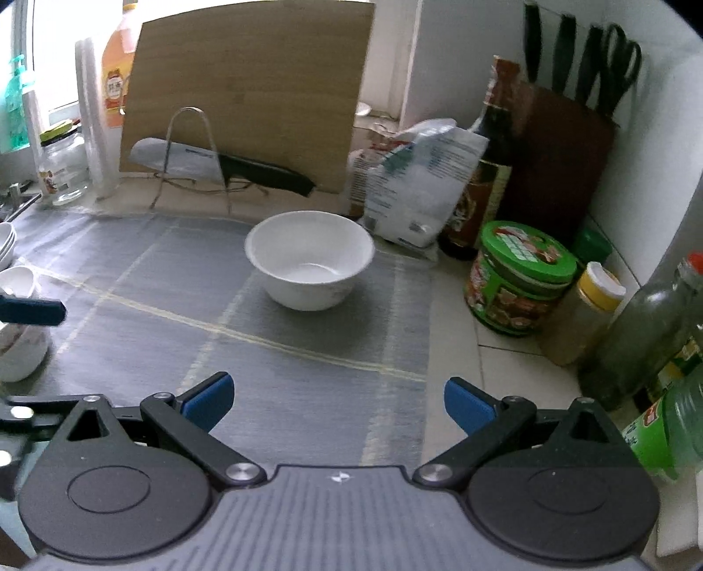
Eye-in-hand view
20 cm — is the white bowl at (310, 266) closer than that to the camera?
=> No.
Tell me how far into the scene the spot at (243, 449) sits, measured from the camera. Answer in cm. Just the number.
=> 19.9
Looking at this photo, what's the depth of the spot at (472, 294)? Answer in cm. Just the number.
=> 31.3
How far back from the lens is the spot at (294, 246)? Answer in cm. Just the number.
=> 32.7
